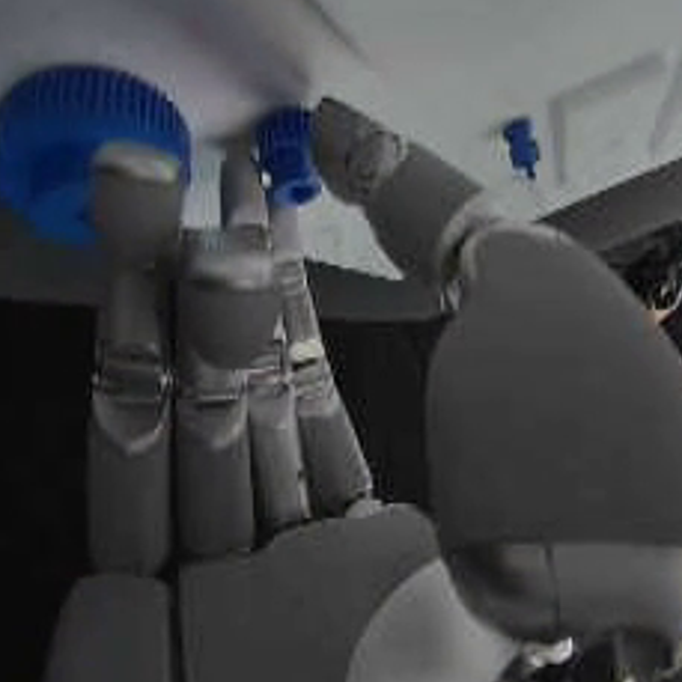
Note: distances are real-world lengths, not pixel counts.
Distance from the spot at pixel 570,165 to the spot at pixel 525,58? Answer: 10.2 centimeters
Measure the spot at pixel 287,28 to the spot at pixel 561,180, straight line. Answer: 20.5 centimeters
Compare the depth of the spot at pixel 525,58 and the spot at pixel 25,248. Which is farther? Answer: The spot at pixel 25,248
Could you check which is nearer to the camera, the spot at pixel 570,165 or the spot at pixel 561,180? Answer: The spot at pixel 570,165
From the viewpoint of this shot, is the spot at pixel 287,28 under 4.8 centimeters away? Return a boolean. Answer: False
